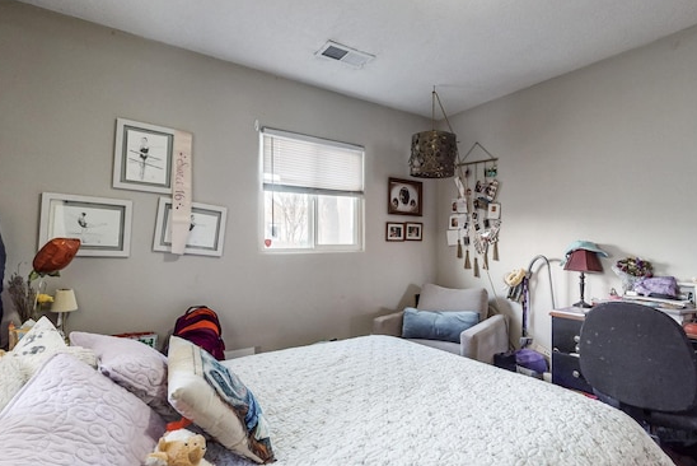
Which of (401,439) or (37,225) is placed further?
(37,225)

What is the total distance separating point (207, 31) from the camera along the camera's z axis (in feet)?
7.64

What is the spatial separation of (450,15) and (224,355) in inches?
101

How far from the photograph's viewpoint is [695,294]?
241 centimetres

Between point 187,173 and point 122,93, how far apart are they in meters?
0.63

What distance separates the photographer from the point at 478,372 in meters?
1.73

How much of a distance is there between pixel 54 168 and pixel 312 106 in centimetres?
195

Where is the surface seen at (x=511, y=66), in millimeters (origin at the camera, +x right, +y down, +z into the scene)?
(1256, -1284, 2920)

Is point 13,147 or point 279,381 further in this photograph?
point 13,147

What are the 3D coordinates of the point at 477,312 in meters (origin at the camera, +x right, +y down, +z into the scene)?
(1.13, 0.70, 3.26)

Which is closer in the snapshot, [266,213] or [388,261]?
[266,213]

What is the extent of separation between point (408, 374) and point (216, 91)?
7.69 feet

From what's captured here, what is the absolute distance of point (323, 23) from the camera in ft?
7.47

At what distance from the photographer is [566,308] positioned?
283 centimetres

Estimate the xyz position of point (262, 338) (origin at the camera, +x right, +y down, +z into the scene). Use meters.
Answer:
(-0.69, 0.83, 2.82)

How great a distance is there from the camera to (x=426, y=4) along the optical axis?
6.96 ft

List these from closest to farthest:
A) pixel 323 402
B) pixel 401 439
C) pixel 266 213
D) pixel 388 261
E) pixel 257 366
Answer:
pixel 401 439, pixel 323 402, pixel 257 366, pixel 266 213, pixel 388 261

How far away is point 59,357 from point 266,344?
193cm

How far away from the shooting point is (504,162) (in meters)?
3.52

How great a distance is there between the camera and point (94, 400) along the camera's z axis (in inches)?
32.7

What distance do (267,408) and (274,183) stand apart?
1.97m

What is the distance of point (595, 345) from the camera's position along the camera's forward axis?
1904 mm

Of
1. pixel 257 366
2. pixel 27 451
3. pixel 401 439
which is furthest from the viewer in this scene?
pixel 257 366
